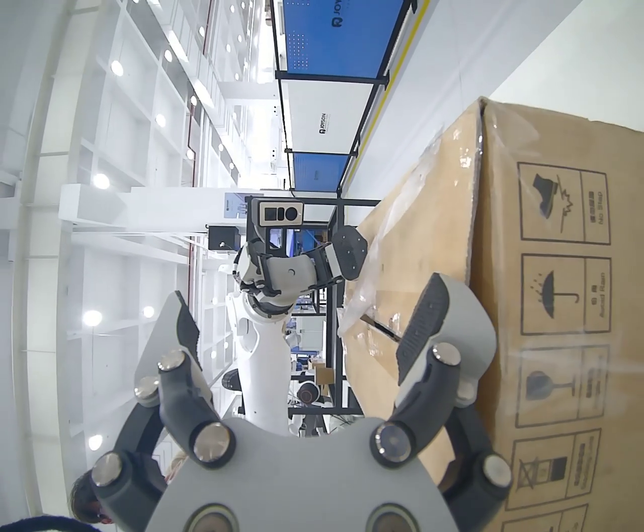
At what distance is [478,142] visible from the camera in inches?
3.89

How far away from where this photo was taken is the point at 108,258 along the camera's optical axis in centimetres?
344.5

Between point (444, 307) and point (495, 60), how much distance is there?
156.0cm

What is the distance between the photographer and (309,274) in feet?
0.92

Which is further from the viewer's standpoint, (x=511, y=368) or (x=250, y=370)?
(x=250, y=370)

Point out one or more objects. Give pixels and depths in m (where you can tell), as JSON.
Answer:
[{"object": "stemmed glass", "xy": [545, 386]}, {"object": "blue partition panel", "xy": [346, 30]}, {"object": "white panel", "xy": [322, 125]}, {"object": "cardboard box", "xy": [554, 166], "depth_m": 0.095}, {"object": "umbrella", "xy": [549, 294], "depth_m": 0.093}]

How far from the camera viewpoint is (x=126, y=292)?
3.73 meters

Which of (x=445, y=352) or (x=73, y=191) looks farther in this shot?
(x=73, y=191)

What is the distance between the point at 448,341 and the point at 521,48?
1463 millimetres

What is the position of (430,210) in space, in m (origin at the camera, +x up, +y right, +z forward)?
(0.027, 0.061, 0.130)

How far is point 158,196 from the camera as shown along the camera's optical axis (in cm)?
356.7

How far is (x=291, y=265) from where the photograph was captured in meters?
0.28

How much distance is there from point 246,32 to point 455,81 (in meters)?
6.27

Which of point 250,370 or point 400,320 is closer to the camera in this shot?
point 400,320

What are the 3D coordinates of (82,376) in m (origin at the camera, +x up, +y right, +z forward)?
(-1.483, -3.074, 2.963)

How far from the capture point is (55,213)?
2471 millimetres

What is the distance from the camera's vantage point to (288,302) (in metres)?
0.30

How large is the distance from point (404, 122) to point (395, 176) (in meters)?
0.43
